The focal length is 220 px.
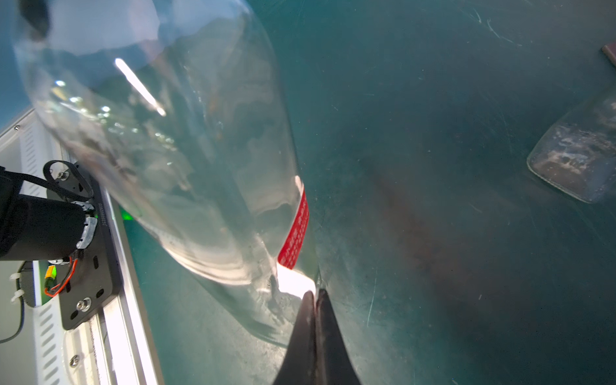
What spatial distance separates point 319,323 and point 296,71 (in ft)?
0.896

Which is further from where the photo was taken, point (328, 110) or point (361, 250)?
point (328, 110)

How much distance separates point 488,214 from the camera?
186 mm

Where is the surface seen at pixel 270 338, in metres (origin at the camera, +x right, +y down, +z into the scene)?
(-0.034, 0.122, 0.207)

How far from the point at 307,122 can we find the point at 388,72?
10.6cm

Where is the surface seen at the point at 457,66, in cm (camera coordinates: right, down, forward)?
(16.0, -12.5, 22.5)

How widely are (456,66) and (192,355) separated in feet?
1.246

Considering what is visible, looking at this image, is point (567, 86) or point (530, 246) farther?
point (567, 86)

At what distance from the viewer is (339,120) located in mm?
243

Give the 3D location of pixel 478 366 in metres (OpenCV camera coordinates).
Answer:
(0.124, 0.118, 0.165)

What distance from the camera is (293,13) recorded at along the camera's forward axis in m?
0.305

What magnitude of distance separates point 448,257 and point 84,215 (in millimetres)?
400

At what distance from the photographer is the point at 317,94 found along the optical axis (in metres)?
0.259

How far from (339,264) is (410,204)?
83 millimetres

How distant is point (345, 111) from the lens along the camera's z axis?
0.244 metres

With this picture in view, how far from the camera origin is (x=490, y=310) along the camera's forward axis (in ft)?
0.561

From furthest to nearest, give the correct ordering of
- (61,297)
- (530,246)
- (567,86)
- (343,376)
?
1. (61,297)
2. (567,86)
3. (530,246)
4. (343,376)

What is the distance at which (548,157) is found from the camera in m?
0.180

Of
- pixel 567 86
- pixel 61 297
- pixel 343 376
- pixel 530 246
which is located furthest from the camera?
pixel 61 297

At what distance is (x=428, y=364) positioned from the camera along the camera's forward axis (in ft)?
0.567

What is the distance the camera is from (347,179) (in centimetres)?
22.4

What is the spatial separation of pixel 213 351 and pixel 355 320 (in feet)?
0.447

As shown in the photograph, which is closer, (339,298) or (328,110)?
(339,298)
